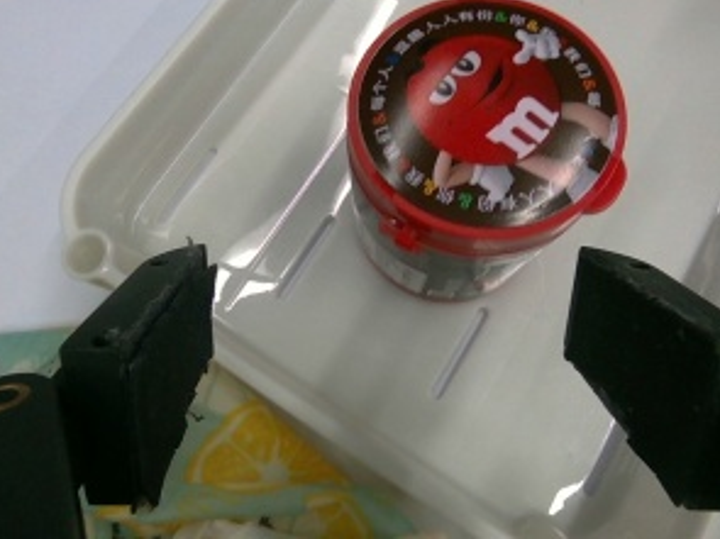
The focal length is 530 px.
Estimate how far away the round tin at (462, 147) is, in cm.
11.9
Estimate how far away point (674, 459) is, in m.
0.071
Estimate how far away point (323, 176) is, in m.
0.201
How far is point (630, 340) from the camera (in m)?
0.080
